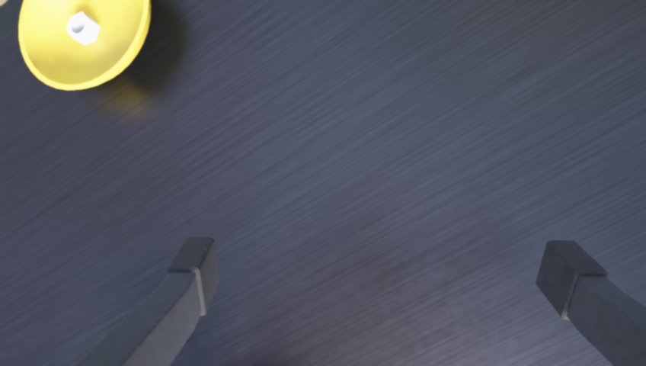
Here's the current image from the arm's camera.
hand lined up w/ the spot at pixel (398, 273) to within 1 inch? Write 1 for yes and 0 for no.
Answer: 0
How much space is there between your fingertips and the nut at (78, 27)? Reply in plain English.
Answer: Measured from the fingertips, the nut at (78, 27) is 10.1 inches away.
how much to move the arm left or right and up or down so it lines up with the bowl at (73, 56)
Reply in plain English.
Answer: To center the bowl at (73, 56) on the tool axis, the gripper moves 7.2 inches to the left and 1.7 inches up.
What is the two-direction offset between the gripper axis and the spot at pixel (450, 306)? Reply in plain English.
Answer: For the TCP to aim directly at the spot at pixel (450, 306), the required in-plane correction is 1.8 inches to the right and 2.5 inches down.
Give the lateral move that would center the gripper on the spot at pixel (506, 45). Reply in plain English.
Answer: The sideways correction needed to align the end effector with the spot at pixel (506, 45) is 3.0 inches to the right.
